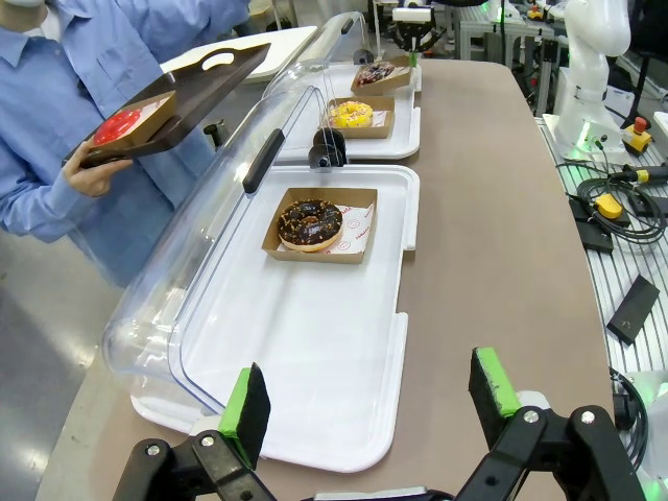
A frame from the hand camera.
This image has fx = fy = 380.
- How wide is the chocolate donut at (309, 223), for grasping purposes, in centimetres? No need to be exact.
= 9
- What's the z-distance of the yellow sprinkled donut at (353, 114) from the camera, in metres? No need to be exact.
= 0.72
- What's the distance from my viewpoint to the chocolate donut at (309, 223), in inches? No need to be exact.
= 21
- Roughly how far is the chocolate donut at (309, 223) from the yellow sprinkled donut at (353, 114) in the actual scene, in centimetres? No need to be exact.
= 31
